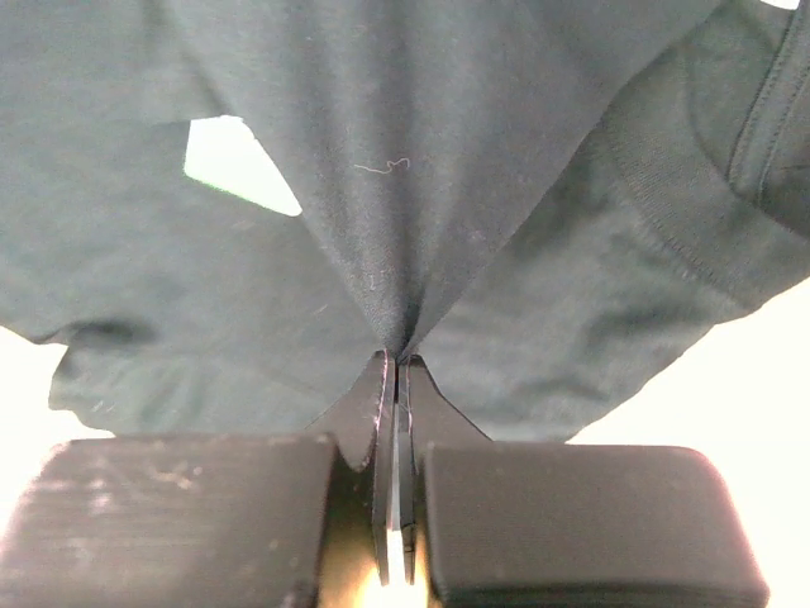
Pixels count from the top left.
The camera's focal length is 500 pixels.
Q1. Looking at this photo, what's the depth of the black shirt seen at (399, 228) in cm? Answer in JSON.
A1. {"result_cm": 15.5}

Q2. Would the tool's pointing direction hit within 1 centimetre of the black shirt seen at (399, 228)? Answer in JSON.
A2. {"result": false}

